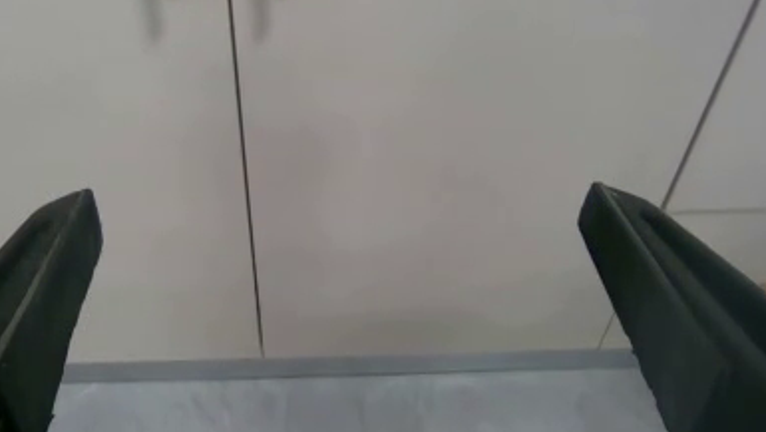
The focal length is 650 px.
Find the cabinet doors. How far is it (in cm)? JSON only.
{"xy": [460, 110], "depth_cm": 55.1}
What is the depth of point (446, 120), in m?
0.556
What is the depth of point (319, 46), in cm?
50.9
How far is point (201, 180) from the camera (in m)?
0.593
